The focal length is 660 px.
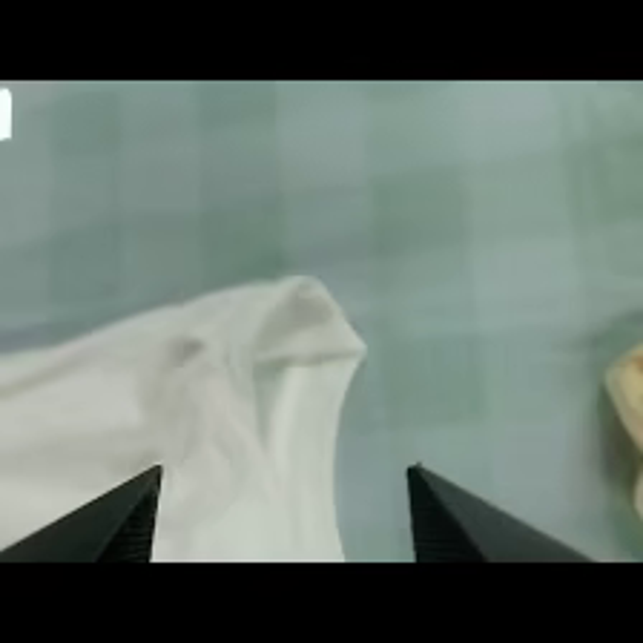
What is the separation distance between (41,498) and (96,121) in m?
0.197

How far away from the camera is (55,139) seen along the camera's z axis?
355 millimetres

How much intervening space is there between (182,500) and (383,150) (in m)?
0.188

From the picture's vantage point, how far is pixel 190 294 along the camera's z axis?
0.319 m

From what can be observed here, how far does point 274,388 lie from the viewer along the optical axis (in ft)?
0.999

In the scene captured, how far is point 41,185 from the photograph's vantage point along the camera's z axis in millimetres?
352

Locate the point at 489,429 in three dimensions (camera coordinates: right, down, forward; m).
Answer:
(0.087, 0.030, 0.274)

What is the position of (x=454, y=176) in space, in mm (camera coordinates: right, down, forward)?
(79, -81, 295)

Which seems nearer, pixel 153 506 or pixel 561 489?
pixel 153 506

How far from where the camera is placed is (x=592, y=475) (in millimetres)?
262

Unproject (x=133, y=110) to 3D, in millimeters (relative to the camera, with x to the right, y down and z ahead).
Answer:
(-76, -129, 343)

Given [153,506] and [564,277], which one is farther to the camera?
[564,277]

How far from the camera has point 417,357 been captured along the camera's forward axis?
0.286m

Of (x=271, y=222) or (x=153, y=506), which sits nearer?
(x=153, y=506)

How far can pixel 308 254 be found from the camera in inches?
12.07

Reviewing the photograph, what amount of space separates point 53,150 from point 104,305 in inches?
3.72

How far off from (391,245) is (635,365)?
4.37 inches

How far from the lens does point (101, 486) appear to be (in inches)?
12.58

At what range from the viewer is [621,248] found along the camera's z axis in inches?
10.69

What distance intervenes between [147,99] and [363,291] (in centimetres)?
15.6

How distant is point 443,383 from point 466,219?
7.3cm
